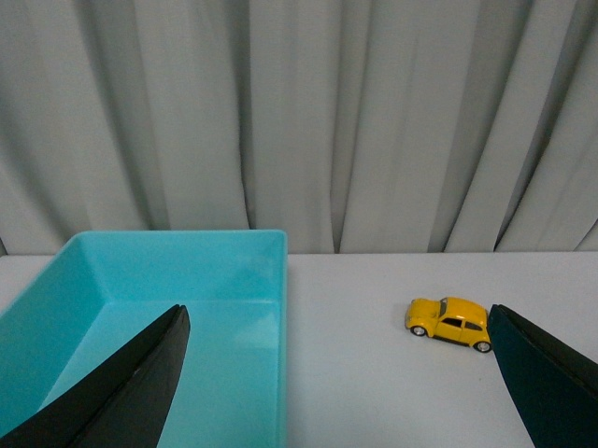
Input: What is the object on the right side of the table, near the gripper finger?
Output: A yellow toy car
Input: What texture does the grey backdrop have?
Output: Soft vertical folds
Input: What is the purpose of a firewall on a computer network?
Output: A firewall monitors network traffic and blocks connections that are not permitted.
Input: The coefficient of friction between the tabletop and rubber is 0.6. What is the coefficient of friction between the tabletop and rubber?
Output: The coefficient of friction between the tabletop and rubber is 0.6.
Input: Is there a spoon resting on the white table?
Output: No, there is no spoon on the table.
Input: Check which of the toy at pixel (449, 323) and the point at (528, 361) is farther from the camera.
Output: The toy at pixel (449, 323).
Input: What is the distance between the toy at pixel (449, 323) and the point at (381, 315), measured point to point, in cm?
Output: 8.2cm.
